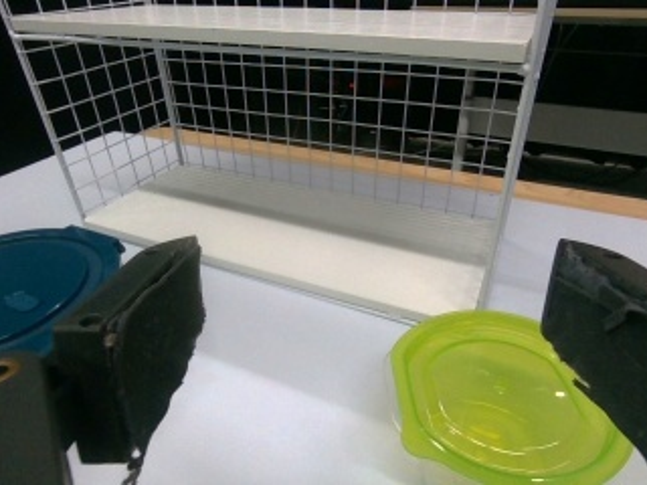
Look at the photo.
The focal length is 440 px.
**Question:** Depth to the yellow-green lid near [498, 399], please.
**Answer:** 21 centimeters.

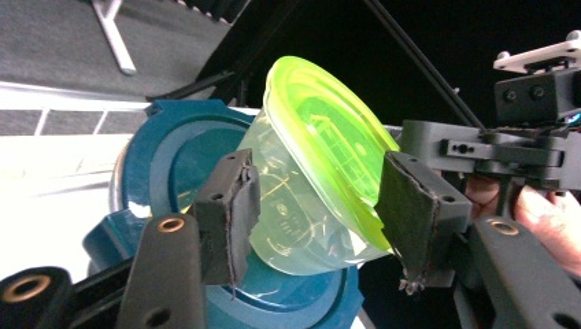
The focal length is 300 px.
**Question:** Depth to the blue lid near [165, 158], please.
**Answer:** 14 centimeters.

